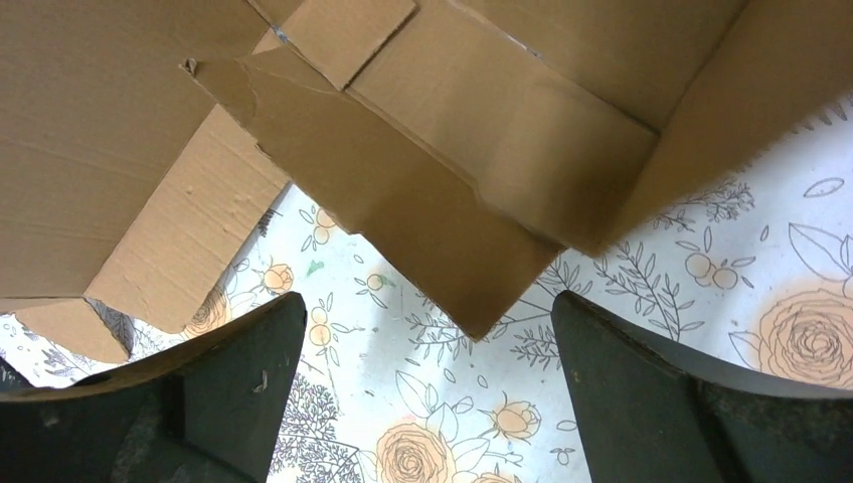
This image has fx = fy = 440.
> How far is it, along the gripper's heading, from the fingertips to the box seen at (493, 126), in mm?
87 mm
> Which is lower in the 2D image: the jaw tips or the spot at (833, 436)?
The spot at (833, 436)
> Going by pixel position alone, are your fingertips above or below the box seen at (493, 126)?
Below
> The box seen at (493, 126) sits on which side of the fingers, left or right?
Right
